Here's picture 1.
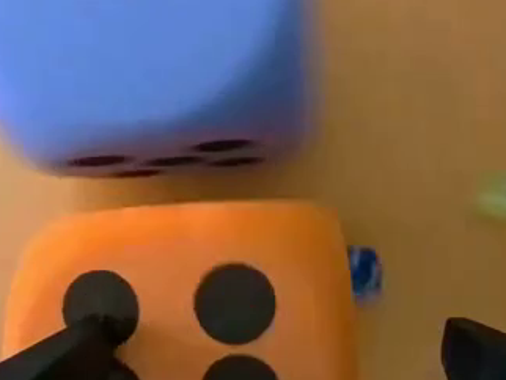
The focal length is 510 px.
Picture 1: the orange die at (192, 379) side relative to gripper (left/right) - left
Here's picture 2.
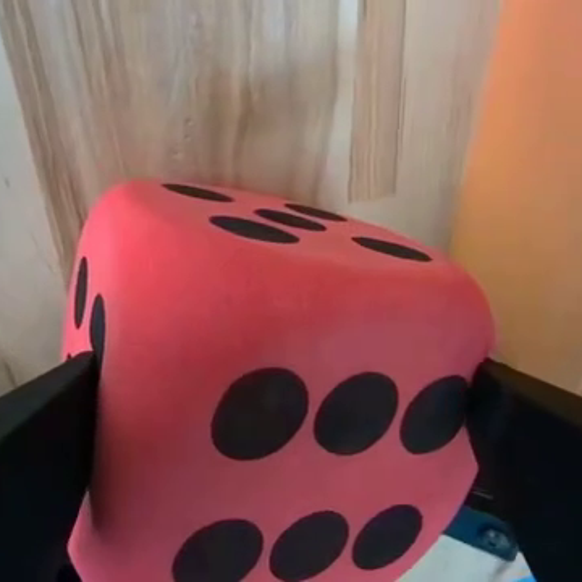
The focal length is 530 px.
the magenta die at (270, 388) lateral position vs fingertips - 0.005 m to the left
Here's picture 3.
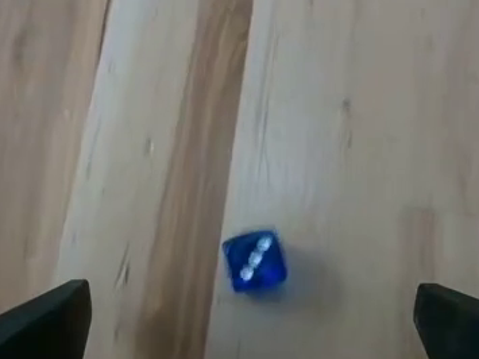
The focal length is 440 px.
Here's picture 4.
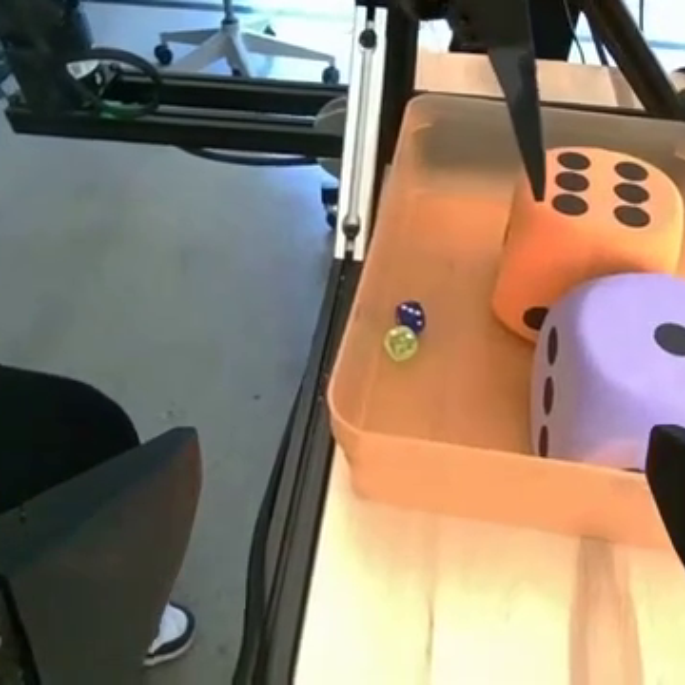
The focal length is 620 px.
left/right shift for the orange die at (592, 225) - 0.086 m to the right
